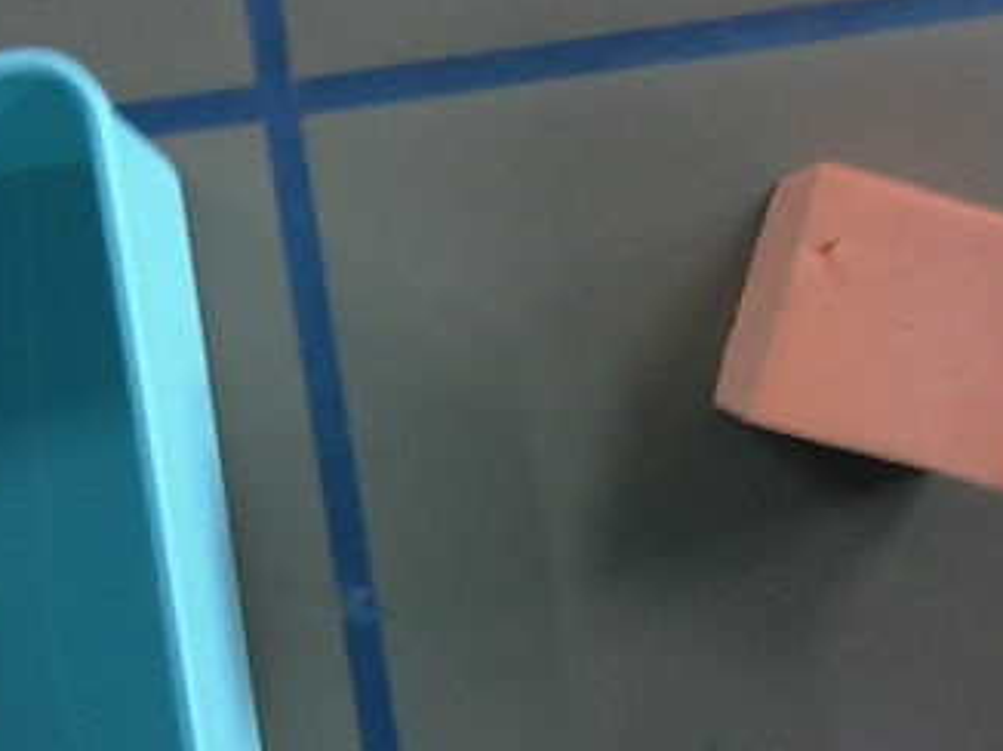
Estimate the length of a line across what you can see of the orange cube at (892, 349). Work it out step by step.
Actual size ≈ 6.1 cm
Endpoints: (862, 452), (940, 193)
Apparent size = √((940 - 862)² + (452 - 193)²) = 270 px
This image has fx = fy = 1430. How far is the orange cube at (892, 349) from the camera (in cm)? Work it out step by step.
Depth = focal length · actual size / apparent size = 1430 · 6.1 / 270 = 32.3 cm
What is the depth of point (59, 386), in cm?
37.8
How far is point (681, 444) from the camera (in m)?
0.382
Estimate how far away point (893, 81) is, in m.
0.377
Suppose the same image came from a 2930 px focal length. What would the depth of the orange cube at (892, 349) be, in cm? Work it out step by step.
Depth = focal length · actual size / apparent size = 2930 · 6.1 / 270 = 66.2 cm
